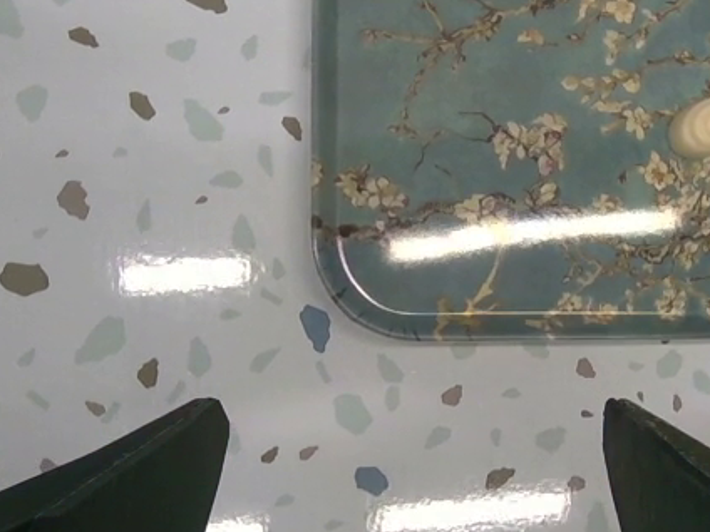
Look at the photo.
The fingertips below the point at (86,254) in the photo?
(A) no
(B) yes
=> B
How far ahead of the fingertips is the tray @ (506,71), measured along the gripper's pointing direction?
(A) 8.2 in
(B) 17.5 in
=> A
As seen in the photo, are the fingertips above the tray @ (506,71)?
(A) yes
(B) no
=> B
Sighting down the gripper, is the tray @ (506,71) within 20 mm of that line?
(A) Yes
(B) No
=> B
